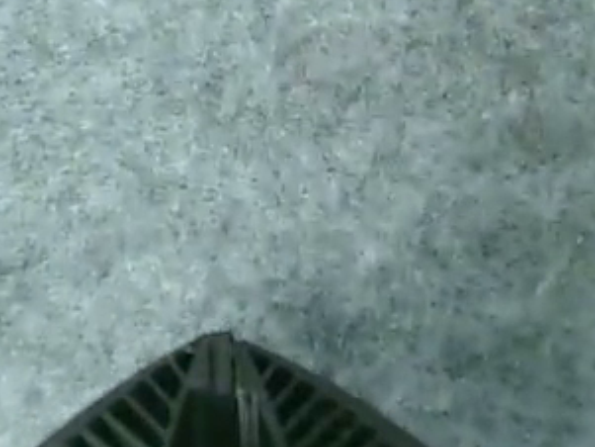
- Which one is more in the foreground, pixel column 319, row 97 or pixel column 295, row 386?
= pixel column 295, row 386
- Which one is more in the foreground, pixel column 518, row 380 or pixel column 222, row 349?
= pixel column 222, row 349
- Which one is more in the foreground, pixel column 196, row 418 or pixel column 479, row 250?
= pixel column 196, row 418
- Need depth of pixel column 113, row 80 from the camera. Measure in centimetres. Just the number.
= 18.2
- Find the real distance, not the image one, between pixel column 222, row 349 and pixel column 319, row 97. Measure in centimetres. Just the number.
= 7.2
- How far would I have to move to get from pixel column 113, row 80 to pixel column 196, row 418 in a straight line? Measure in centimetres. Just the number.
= 8.9
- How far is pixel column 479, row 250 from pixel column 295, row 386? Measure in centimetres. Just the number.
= 6.6
